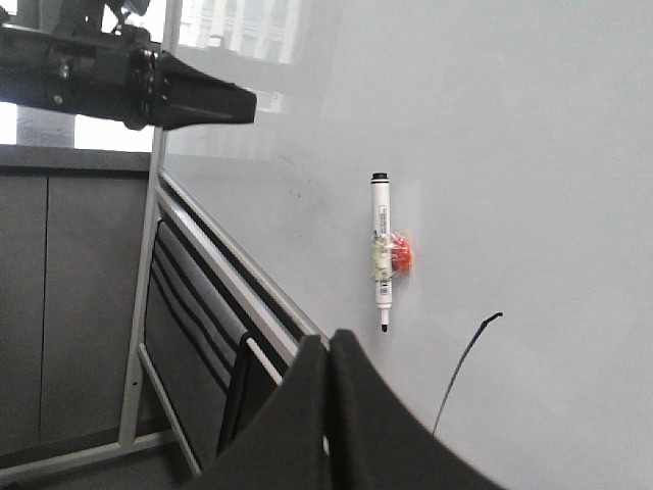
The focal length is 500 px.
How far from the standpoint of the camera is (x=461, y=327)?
0.379 m

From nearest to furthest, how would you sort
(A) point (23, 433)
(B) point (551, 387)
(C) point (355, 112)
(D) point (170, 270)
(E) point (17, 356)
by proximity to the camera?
(B) point (551, 387), (C) point (355, 112), (D) point (170, 270), (E) point (17, 356), (A) point (23, 433)

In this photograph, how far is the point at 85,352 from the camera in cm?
108.6

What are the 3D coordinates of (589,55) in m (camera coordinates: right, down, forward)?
(0.151, -0.104, 0.295)

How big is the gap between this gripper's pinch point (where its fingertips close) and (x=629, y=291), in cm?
23.4

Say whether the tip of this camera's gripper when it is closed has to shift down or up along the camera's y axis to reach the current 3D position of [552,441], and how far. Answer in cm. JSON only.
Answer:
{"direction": "down", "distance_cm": 10.1}

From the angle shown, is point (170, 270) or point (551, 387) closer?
point (551, 387)

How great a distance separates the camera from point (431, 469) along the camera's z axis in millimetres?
63

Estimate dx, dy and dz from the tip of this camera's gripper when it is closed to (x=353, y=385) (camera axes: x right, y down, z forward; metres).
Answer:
(0.003, -0.006, -0.031)

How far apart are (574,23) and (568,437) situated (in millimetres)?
252

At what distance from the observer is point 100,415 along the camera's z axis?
117.8 cm

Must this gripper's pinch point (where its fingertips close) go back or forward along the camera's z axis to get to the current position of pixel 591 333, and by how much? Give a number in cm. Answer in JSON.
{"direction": "forward", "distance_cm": 18.2}

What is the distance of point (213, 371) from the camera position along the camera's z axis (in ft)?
2.477

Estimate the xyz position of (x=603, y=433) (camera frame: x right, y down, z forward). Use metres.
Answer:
(0.160, 0.117, 0.296)

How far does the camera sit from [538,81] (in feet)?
1.055

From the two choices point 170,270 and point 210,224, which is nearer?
point 210,224

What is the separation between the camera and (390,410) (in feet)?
0.259

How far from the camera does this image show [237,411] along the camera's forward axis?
729 mm

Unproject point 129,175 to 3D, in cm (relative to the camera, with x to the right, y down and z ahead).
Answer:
(-39.1, -11.4, 97.4)

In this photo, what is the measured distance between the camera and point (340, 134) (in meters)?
0.494

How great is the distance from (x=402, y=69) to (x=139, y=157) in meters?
0.692

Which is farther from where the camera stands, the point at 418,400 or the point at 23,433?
the point at 23,433

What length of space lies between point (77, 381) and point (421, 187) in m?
1.007

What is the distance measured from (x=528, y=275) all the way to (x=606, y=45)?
5.67 inches

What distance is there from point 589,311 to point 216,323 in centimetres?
55.6

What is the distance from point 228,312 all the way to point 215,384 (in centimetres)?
12.0

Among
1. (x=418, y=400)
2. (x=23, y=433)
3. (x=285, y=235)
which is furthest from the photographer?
(x=23, y=433)
